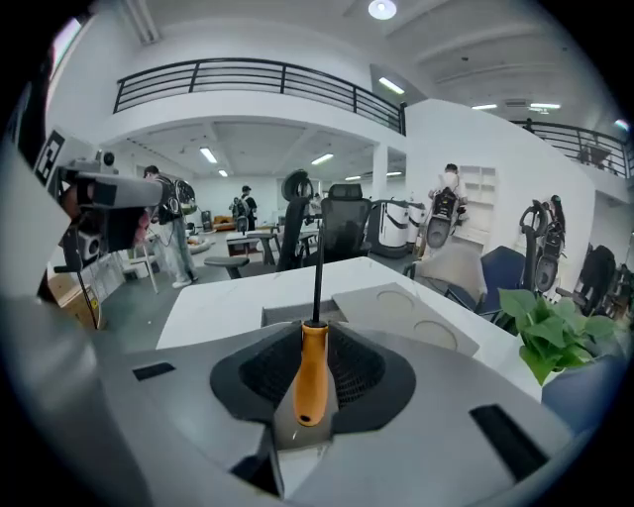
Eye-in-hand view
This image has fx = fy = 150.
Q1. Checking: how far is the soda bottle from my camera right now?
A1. Can't see any soda bottle

